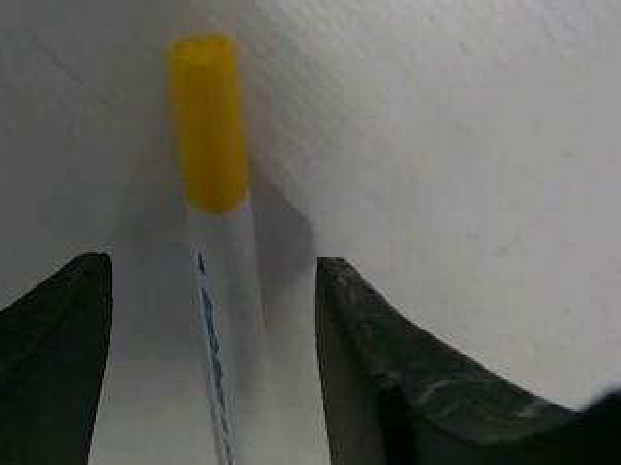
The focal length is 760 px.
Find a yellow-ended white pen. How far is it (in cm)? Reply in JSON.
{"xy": [212, 181], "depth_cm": 13.9}
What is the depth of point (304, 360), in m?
0.173
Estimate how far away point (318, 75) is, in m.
0.139
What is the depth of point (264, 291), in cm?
16.2
